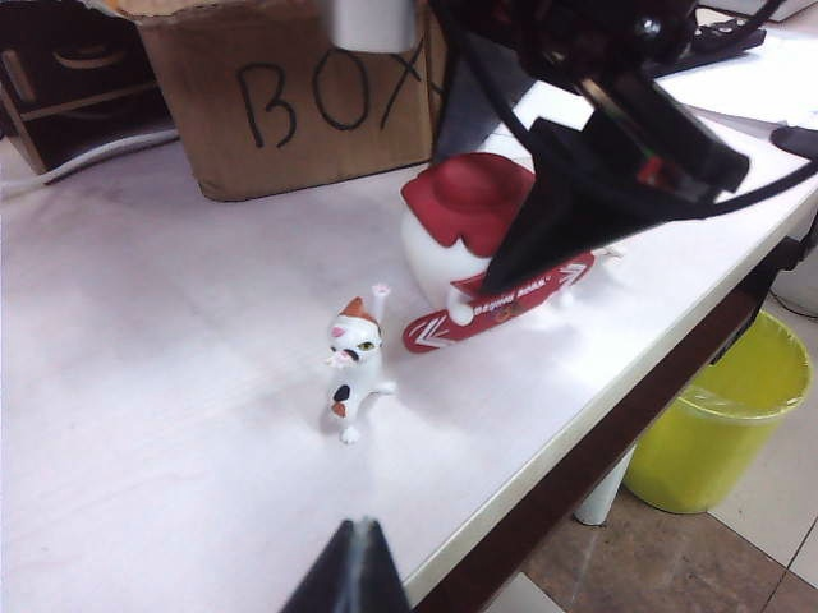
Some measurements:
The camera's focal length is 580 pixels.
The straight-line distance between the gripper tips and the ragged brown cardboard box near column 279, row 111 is 29.0 centimeters.
